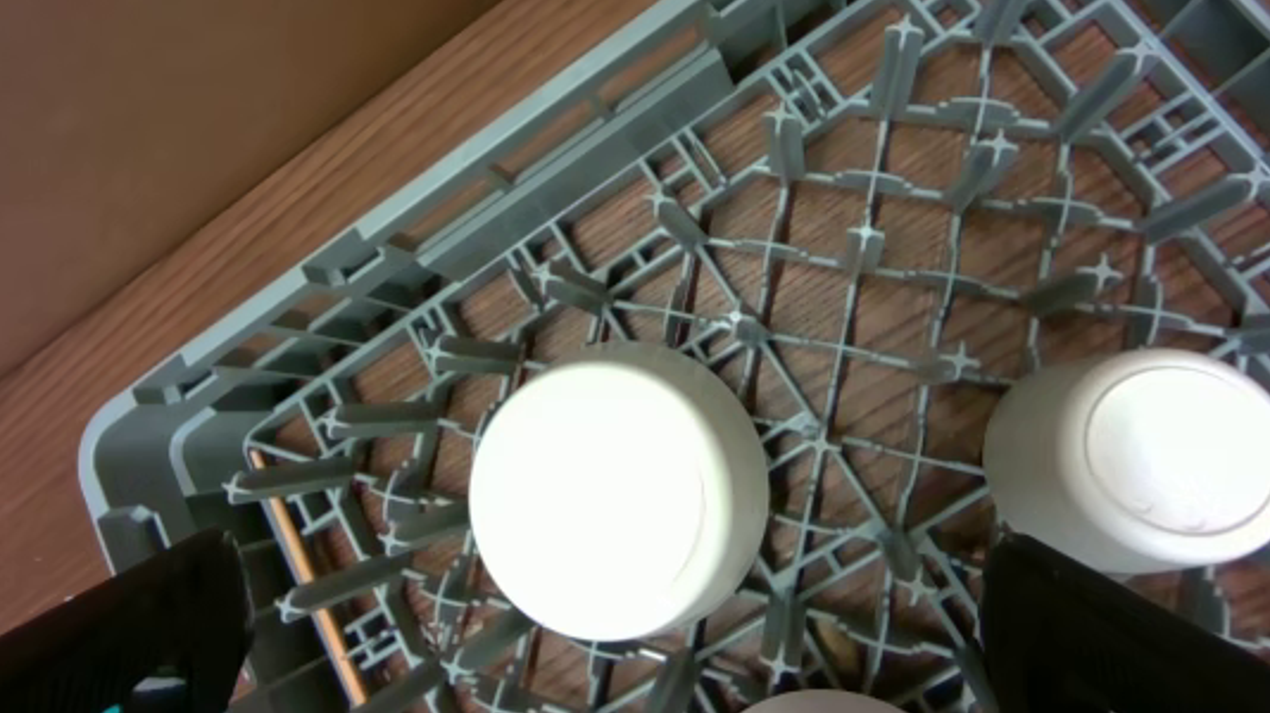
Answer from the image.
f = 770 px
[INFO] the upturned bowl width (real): 11 centimetres
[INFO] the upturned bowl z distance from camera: 27 centimetres
